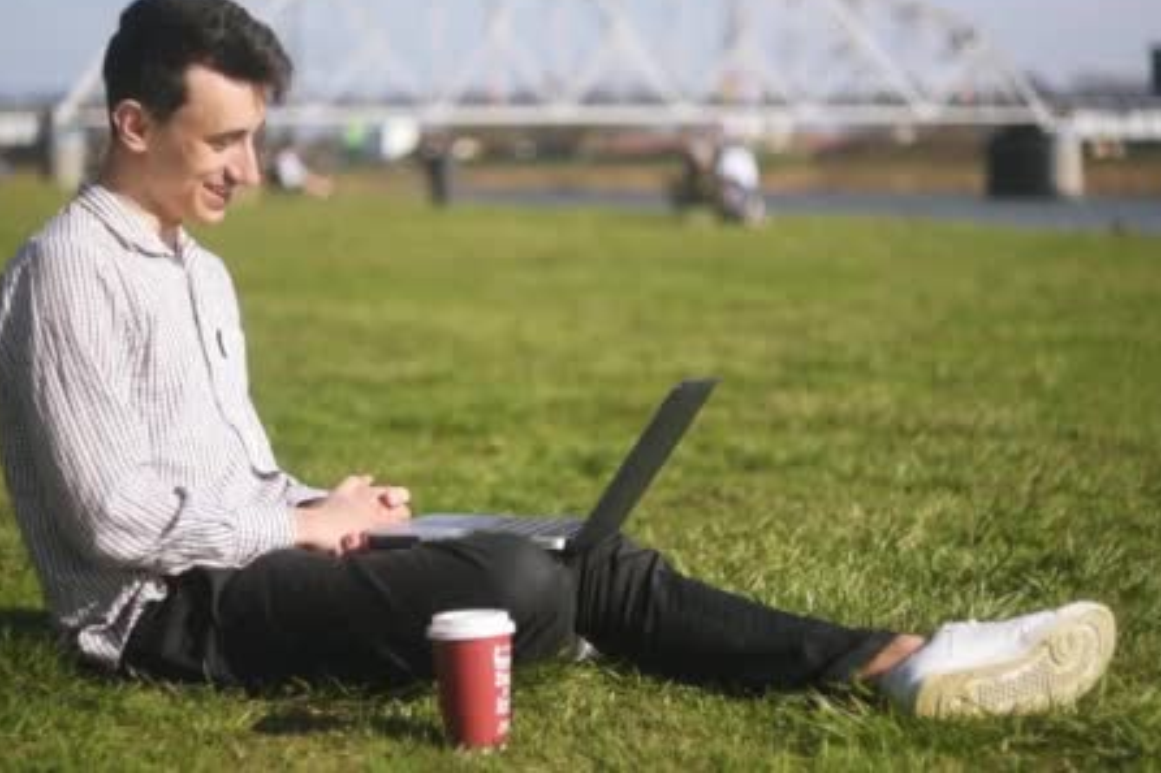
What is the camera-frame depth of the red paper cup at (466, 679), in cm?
327.1
